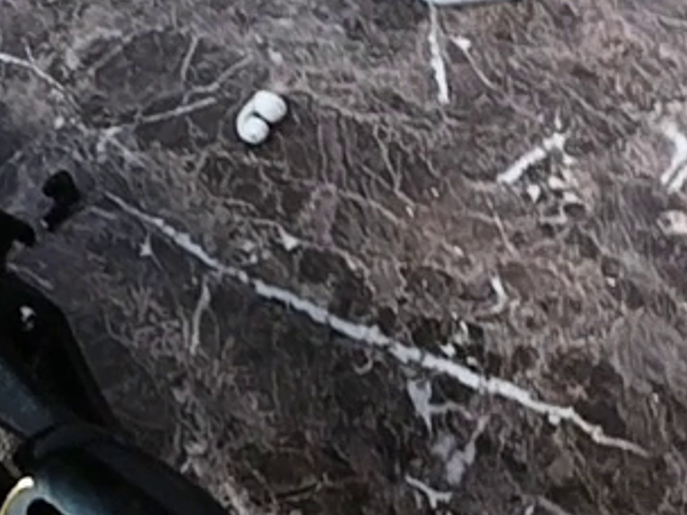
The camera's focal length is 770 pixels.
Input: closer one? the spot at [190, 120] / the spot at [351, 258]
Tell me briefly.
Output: Looks like the spot at [351, 258].
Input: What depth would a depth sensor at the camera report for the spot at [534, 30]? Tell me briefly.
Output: Maybe 0.377 metres.
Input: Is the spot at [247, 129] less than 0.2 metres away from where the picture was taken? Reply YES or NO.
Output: NO.
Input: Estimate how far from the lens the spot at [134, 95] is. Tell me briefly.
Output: About 0.422 metres from the camera.
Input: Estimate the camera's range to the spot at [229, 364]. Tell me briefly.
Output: Somewhere near 0.316 metres.
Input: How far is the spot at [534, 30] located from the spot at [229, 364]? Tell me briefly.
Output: approx 0.225 metres
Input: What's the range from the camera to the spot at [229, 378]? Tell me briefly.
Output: The camera is 0.313 metres from the spot at [229, 378].
